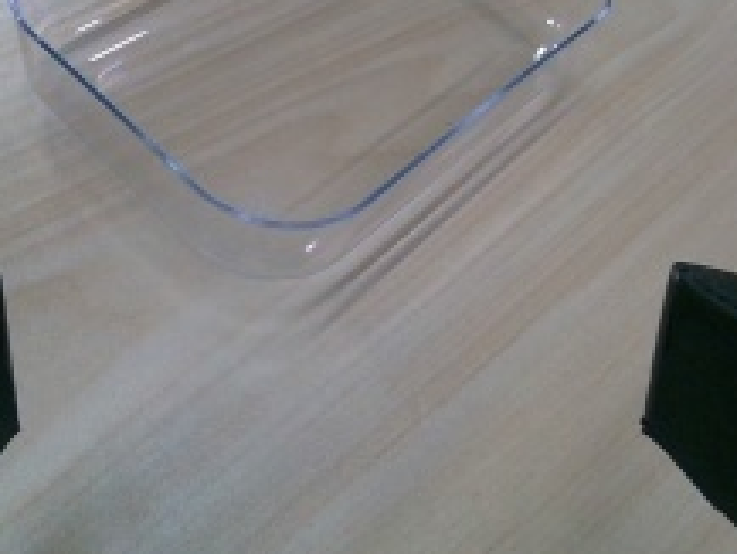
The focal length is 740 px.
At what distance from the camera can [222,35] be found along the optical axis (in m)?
0.196

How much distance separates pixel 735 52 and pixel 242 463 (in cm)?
19.8

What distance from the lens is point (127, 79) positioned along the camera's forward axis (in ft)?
0.595

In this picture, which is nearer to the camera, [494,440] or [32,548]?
[32,548]

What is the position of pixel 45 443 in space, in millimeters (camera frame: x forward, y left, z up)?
(135, 62, -32)

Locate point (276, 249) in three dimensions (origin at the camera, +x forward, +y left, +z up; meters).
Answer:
(0.168, 0.021, 0.006)

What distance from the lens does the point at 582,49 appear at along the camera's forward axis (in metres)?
0.226

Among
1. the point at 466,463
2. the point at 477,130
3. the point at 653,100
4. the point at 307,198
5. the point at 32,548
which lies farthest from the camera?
the point at 653,100

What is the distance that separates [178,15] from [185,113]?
0.113 feet

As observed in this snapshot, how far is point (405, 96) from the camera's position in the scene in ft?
0.659

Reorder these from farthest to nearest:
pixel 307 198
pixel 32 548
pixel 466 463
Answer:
pixel 307 198, pixel 466 463, pixel 32 548

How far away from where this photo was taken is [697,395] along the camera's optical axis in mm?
92

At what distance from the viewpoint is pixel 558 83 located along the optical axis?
217 mm

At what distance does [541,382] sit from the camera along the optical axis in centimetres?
16.9

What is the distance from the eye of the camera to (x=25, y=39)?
0.154 meters

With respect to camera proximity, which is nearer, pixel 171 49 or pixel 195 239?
pixel 195 239

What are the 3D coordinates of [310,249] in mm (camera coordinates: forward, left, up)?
(170, 14, 6)

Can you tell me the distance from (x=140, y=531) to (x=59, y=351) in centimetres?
4.0

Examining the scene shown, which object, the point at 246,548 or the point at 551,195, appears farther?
the point at 551,195

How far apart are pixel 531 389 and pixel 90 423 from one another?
0.093 m

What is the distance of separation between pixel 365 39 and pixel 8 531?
0.153 metres

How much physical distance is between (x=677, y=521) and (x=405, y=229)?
83mm

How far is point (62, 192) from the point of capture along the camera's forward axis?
6.38 inches
